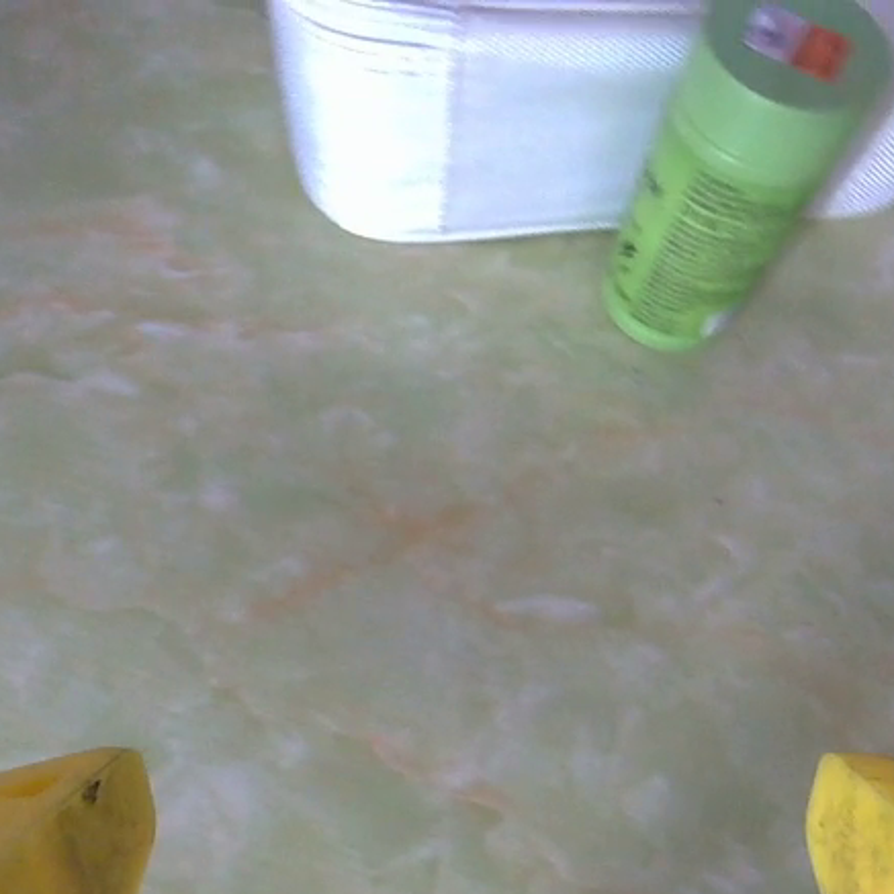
1. From the wrist camera view, how far is the green container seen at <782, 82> from the fingertips? Report lengths in mm. Number only.
180
2. Teleop check — nudging the hand 420 mm forward, would it still be short of the white case seen at <444, 117>? Reply YES or NO.
NO.
3. Does pointing the jaws straight at the white case seen at <444, 117> require an upward or a downward shift in the gripper camera image?
up
4. Camera view: the white case seen at <444, 117> left or right of the gripper?
left
